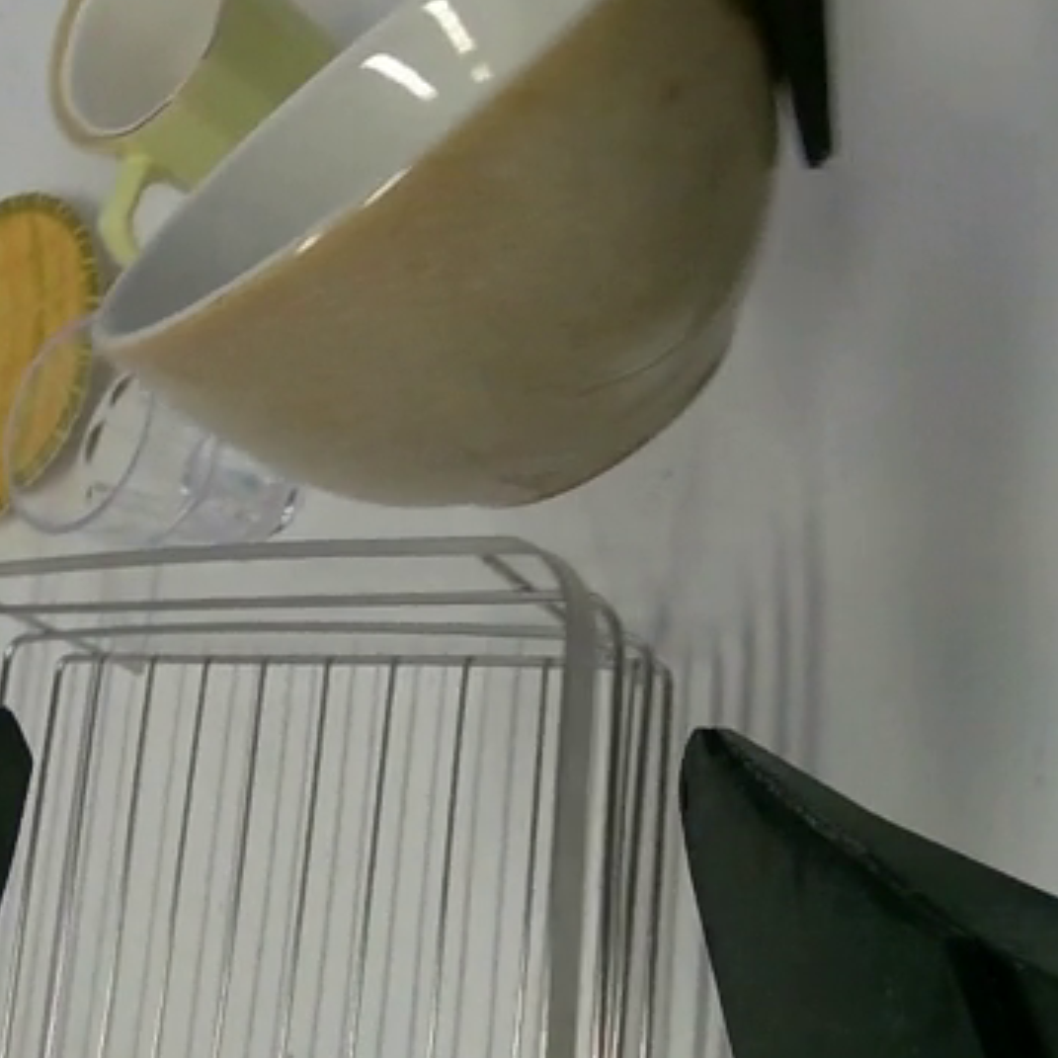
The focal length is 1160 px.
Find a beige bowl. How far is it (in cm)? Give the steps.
Location: (496, 324)
Opposite edges: (195, 416), (772, 114)
Size in the image = √((772 - 195)² + (416 - 114)²) = 651 px
Actual size ≈ 9.1 cm
Depth = focal length · actual size / size in the image = 1160 · 9.1 / 651 = 16.2 cm
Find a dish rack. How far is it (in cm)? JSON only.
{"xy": [303, 1050], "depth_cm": 41.8}
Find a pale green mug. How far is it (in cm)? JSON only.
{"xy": [179, 48], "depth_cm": 40.7}
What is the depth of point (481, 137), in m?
0.132
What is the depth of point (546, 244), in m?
0.143
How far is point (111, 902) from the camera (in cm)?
48.9
